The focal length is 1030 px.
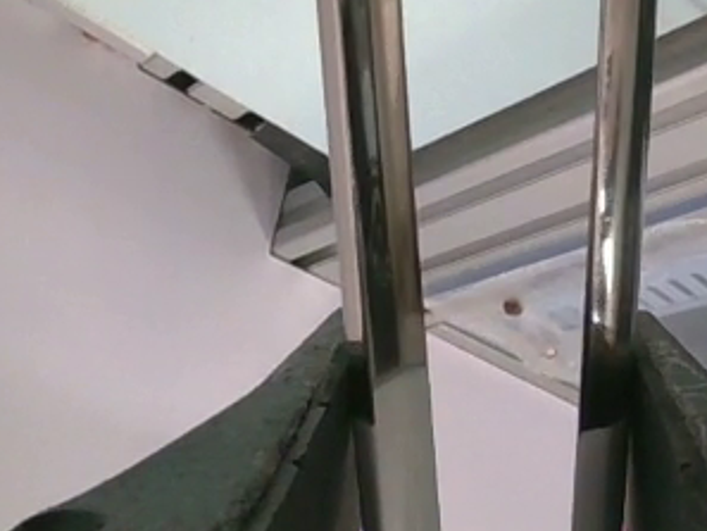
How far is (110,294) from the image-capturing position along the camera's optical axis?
386 millimetres

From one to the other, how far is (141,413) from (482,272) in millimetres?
141

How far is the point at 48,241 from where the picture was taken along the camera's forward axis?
376 mm

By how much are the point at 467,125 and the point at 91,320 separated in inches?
5.94

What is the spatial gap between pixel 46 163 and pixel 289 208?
0.331ft

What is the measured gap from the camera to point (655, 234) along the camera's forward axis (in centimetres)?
36.5

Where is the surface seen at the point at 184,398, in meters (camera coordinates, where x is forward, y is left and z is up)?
(0.396, 0.060, -0.049)

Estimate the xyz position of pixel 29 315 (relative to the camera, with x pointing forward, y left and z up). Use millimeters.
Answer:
(366, 106, -16)

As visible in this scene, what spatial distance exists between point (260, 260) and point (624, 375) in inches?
12.72

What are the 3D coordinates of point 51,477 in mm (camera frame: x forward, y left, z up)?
(358, 96, -68)

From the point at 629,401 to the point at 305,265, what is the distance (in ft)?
1.094

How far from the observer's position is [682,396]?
10.1cm

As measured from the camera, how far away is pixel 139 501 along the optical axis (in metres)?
0.082

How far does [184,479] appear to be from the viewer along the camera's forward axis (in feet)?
0.286

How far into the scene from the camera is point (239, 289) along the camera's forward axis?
42.3 centimetres

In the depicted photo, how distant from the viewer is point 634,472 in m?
0.112

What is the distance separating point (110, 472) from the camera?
14.62 inches
